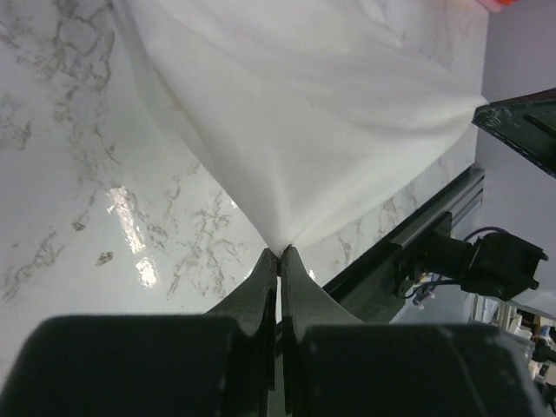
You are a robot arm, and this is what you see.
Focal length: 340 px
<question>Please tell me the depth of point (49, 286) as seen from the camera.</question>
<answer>184 millimeters</answer>
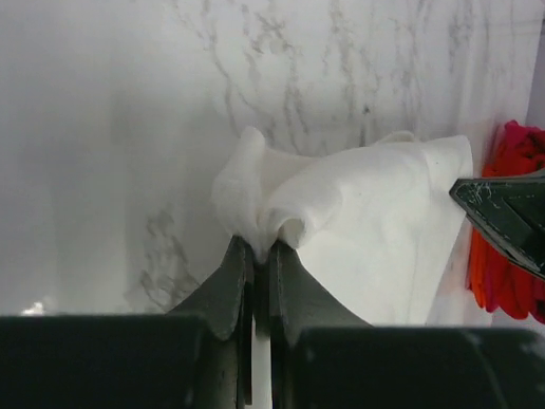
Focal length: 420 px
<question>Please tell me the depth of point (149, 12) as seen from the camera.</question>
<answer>141 millimeters</answer>
